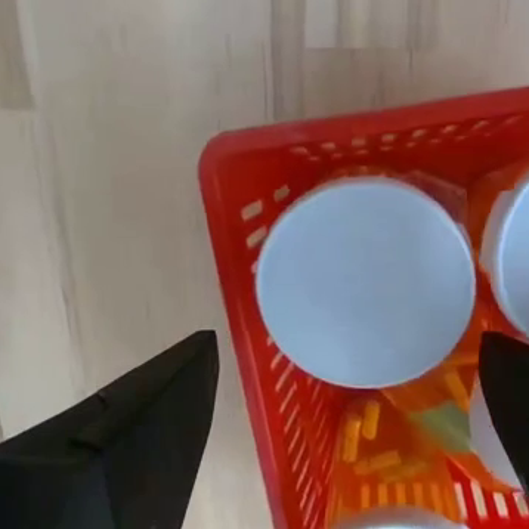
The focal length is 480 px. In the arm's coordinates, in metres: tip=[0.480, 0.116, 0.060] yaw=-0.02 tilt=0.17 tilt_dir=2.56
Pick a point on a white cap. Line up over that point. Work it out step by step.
White cap: at (365, 275)
Where the gripper would land: (354, 348)
Gap right in the image ≈ 0.002 m
Gap up in the image ≈ 0.019 m
Image right, in the arm's axes = (cos(yaw), sin(yaw)) = (cos(-0.02), sin(-0.02)) = (1.000, -0.020)
Image up, in the arm's axes = (-sin(yaw), cos(yaw)) = (0.020, 1.000)
Move = gap right * image right + gap up * image up = 0.002 * (1.000, -0.020) + 0.019 * (0.020, 1.000) = (0.002, 0.019) m
New position = tip + move = (0.480, 0.116) + (0.002, 0.019) = (0.482, 0.135) m
Distance to move = sqrt(0.002^2 + 0.019^2) = 0.019 m
Lined up to begin with (within 0.02 m)? 0.019 < 0.02, so yes
